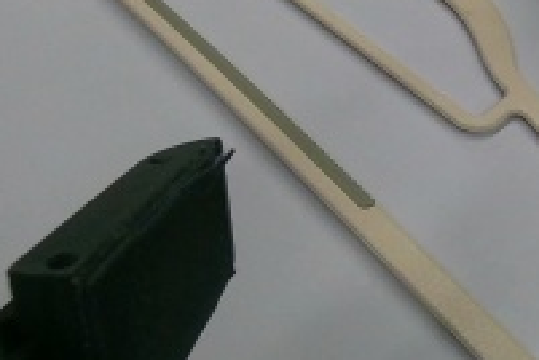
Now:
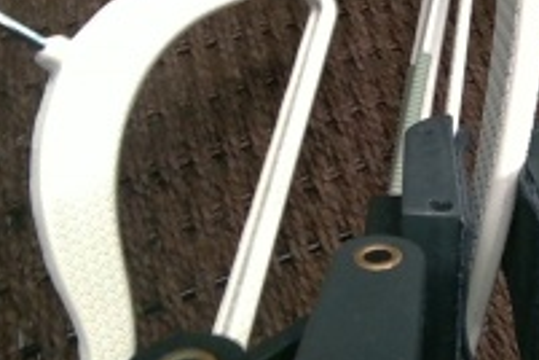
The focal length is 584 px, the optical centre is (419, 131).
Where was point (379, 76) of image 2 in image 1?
out of view
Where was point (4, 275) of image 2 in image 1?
out of view
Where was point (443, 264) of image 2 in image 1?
on the gripper
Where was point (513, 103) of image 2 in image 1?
moved
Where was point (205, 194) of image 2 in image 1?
out of view
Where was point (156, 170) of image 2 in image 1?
out of view
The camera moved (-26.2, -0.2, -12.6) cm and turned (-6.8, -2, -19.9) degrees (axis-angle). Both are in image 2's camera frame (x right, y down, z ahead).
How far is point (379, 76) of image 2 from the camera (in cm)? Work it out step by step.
Same point in image 1: out of view, so can't triangulate
Depth by eye: about 26.5 cm
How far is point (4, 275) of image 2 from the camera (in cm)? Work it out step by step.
Same point in image 1: out of view, so can't triangulate
Depth by eye: about 19.2 cm
